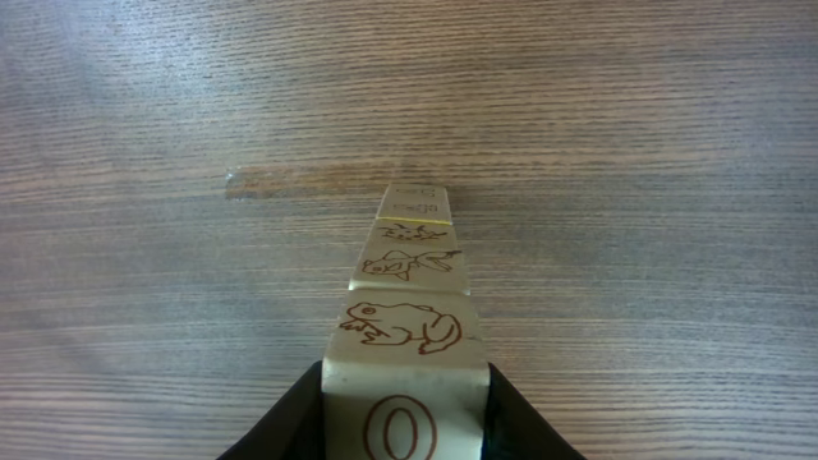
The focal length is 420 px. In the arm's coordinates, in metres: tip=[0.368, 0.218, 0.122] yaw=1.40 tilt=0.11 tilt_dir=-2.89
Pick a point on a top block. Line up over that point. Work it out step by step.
Top block: at (413, 202)
Where the gripper would land: (404, 380)
Offset right in the picture ≈ -0.002 m
Offset up in the picture ≈ 0.017 m
Picture right, in the arm's axes = (cos(yaw), sin(yaw)) = (cos(1.40), sin(1.40)) = (0.170, 0.985)
Picture up, in the arm's axes = (-sin(yaw), cos(yaw)) = (-0.985, 0.170)
Move = offset right * picture right + offset up * picture up = -0.002 * (0.170, 0.985) + 0.017 * (-0.985, 0.170) = (-0.017, 0.001) m
Target = tip + move = (0.368, 0.218) + (-0.017, 0.001) = (0.351, 0.219) m
Length of the move = sqrt((-0.017)^2 + 0.001^2) = 0.017 m
Lined up before the move (within 0.02 m)? 0.017 < 0.02, so yes
